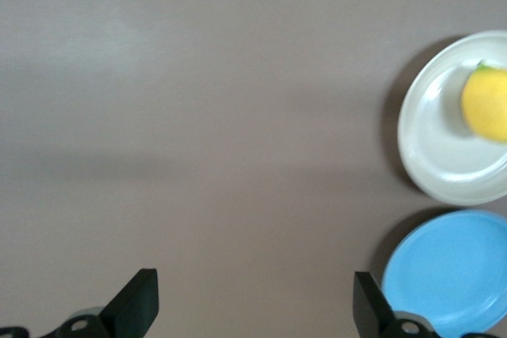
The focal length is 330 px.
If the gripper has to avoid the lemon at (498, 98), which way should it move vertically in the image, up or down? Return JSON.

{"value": "down"}

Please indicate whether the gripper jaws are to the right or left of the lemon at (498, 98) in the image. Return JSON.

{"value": "left"}

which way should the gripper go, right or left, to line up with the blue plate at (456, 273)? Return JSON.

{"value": "right"}

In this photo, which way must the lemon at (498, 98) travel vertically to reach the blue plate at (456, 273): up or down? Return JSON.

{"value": "down"}

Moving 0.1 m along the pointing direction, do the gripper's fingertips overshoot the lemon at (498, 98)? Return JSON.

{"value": false}

